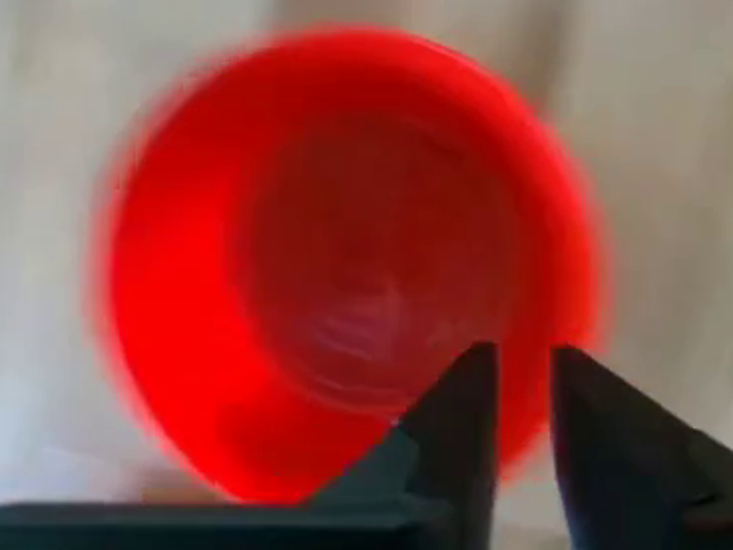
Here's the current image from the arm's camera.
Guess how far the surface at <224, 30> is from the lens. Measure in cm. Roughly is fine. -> 19 cm.
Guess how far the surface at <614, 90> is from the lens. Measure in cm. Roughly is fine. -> 18 cm.
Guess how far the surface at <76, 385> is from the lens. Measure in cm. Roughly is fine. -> 22 cm.
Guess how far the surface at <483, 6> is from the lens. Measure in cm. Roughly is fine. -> 18 cm.
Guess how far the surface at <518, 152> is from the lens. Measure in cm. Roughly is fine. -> 16 cm.
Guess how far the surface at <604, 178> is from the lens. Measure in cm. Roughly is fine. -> 18 cm.
